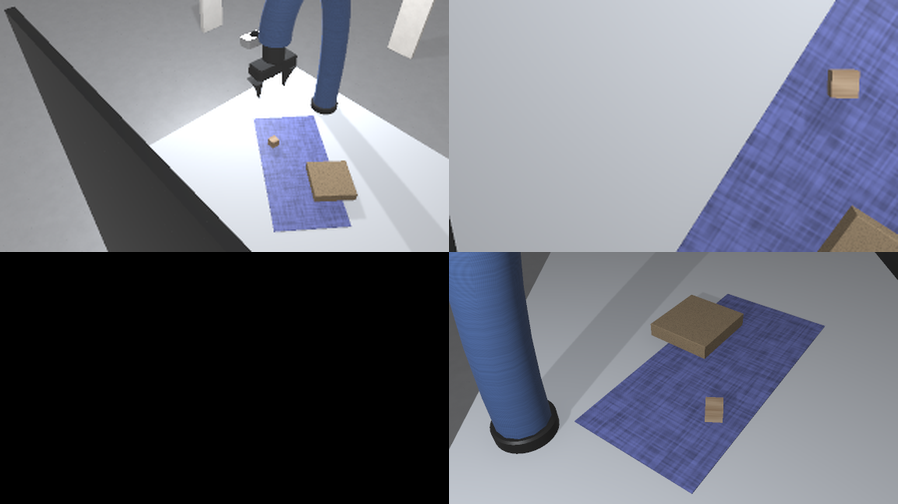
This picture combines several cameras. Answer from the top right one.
<question>The point at 534,178 is how far from the camera?
a. 10.2 cm
b. 21.2 cm
c. 43.8 cm
d. 4.9 cm</question>
<answer>c</answer>
<question>What's the depth to the point at 867,117?
a. 34.0 cm
b. 47.6 cm
c. 24.2 cm</question>
<answer>a</answer>
<question>depth of the point at 725,218
a. 39.7 cm
b. 77.4 cm</question>
<answer>a</answer>
<question>What's the depth to the block at 843,84?
a. 31.6 cm
b. 16.5 cm</question>
<answer>a</answer>
